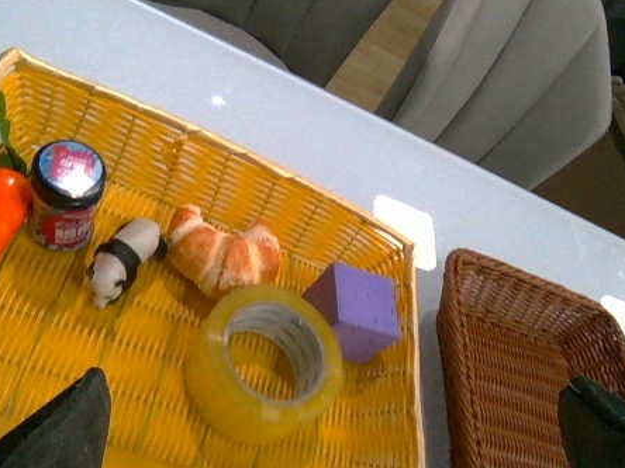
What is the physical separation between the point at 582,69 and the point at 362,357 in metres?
0.876

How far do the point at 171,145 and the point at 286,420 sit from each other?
0.801 ft

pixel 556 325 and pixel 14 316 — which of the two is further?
pixel 556 325

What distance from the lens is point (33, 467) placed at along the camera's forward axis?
0.229ft

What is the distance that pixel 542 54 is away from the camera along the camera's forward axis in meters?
1.082

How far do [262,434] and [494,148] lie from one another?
0.996 meters

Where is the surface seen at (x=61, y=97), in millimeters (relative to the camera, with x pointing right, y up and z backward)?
(-196, 107, -434)

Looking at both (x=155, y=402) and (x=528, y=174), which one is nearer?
(x=155, y=402)

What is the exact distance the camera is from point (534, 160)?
3.901 feet

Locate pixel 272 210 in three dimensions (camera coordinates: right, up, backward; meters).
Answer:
(-0.037, 0.021, -0.513)

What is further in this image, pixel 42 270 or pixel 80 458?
pixel 42 270

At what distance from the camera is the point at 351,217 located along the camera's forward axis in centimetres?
52.8

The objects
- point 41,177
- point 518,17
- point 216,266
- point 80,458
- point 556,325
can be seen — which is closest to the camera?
point 80,458

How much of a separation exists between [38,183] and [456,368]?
0.361 metres

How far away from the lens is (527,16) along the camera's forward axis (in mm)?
1046

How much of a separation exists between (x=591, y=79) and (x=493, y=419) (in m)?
0.810

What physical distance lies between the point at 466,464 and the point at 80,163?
36.7 cm

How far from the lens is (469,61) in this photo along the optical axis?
3.467 feet

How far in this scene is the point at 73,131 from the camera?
1.470 ft

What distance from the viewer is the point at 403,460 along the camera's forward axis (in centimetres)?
40.6

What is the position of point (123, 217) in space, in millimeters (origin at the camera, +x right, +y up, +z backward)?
(-156, 14, -456)

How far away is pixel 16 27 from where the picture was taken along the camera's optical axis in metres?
0.552

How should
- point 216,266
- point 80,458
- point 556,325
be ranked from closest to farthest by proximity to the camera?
point 80,458, point 216,266, point 556,325
